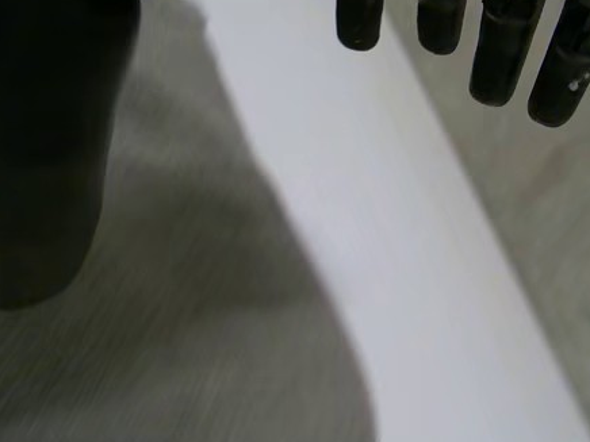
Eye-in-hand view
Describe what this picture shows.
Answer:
A blurry close-up shows a broad white strip running diagonally between greyish surfaces, with dark gripper parts at the left and upper right.
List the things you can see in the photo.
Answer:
Black gripper parts, a white strip, greyish surfaces
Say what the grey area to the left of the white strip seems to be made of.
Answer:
It looks like it could be fabric, though the blur makes it hard to be certain.
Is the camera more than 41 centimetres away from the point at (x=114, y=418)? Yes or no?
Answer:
no
